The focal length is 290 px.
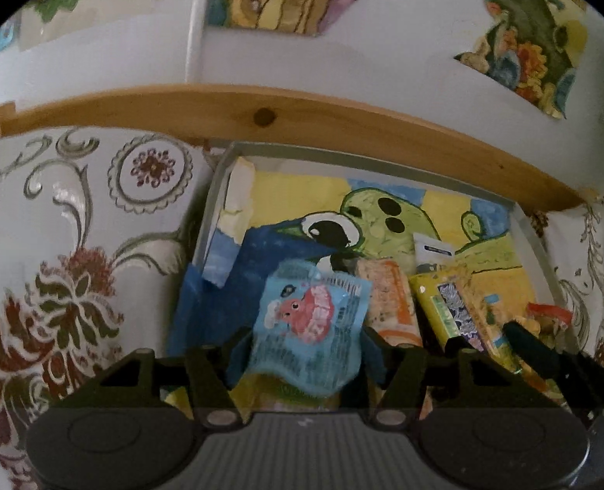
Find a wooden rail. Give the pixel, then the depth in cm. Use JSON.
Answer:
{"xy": [304, 108], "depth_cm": 25.1}

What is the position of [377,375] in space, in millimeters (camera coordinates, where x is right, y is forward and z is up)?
(31, 108, -54)

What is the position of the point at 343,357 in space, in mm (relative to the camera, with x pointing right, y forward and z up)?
(21, 136, -57)

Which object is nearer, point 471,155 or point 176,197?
point 176,197

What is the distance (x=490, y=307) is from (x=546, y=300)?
0.137 metres

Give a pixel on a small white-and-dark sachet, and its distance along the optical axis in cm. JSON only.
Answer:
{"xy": [434, 253], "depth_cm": 24.6}

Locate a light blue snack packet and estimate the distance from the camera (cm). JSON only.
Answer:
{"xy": [308, 321], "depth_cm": 14.4}

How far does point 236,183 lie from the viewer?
24.6 centimetres

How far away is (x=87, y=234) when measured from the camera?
150 millimetres

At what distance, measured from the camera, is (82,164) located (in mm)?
157

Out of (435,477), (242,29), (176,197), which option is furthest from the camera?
(242,29)

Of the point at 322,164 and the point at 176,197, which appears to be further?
the point at 322,164

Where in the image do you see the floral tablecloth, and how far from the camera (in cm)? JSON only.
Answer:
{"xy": [91, 236], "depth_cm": 15.1}

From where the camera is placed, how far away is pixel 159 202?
187 millimetres

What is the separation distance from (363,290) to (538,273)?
258 mm

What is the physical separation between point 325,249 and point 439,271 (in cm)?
9.3

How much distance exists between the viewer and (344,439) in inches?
1.96

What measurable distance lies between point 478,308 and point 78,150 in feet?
1.048

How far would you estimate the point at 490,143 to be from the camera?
0.335 m

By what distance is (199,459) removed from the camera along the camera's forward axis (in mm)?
42

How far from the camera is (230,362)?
10.3 cm
